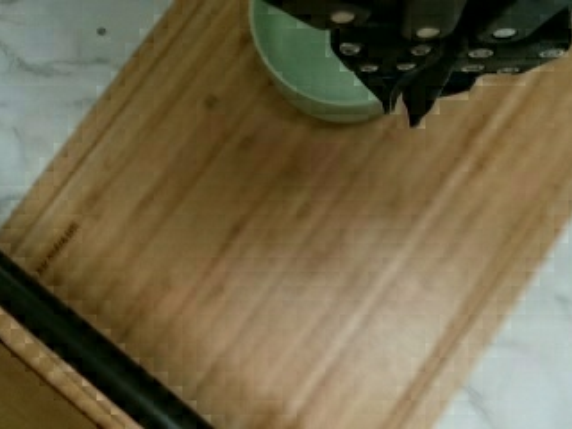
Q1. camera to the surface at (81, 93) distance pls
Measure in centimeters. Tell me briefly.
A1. The estimated depth of the surface at (81, 93) from the camera is 40.0cm.

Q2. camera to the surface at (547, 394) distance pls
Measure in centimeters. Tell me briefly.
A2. The estimated depth of the surface at (547, 394) from the camera is 35.0cm.

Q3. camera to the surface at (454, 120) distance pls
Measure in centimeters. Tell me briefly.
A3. The estimated depth of the surface at (454, 120) from the camera is 36.2cm.

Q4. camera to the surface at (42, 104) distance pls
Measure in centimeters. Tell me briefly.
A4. The estimated depth of the surface at (42, 104) from the camera is 40.1cm.

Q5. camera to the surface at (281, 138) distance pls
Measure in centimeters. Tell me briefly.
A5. The estimated depth of the surface at (281, 138) from the camera is 36.8cm.

